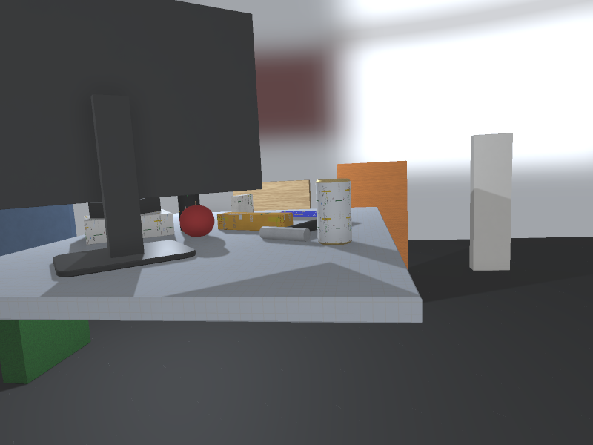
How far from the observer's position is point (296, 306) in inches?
18.46

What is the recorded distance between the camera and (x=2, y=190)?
627mm

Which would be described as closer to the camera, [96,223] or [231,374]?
[96,223]

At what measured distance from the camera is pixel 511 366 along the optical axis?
2.02 meters

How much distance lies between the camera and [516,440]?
4.874ft

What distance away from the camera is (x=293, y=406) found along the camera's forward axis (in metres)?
1.77

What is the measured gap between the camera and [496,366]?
2.03 metres

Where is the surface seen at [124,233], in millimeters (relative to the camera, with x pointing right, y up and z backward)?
(-295, -18, -702)

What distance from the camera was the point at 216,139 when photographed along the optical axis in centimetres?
80.4

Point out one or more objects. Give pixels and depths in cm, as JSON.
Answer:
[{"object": "hammer", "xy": [290, 231], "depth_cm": 82.1}, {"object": "monitor", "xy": [124, 113], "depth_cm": 68.6}, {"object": "can", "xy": [333, 211], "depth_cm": 75.0}, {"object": "box", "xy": [253, 220], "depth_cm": 99.2}]

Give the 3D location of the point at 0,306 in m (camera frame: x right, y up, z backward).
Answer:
(-0.382, -0.109, -0.527)

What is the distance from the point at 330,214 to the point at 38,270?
1.656 ft

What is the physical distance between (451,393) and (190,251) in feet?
5.12

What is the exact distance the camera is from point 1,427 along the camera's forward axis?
171.7 centimetres

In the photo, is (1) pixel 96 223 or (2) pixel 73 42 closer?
(2) pixel 73 42

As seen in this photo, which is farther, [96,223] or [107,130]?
[96,223]

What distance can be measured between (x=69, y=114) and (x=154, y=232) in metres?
0.36

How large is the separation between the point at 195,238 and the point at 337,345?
1.64 m
